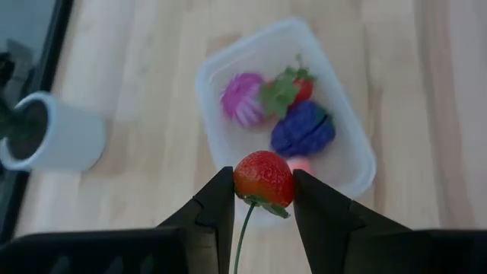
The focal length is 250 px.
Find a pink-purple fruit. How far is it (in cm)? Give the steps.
Position in the image: (243, 99)
Edge pixels: (241, 124), (242, 73)
Size in the image = sqrt((242 - 241)^2 + (124 - 73)^2) = 51 px
Actual size ≈ 5.1 cm
Distance = focal length * actual size / size in the image = 250 * 5.1 / 51 = 25.0 cm
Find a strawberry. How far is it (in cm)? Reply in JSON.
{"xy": [293, 87], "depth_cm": 21.5}
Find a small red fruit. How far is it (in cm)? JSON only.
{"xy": [263, 177], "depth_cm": 9.6}
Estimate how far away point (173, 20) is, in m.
0.36
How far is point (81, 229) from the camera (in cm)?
32.6
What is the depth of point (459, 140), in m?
0.21
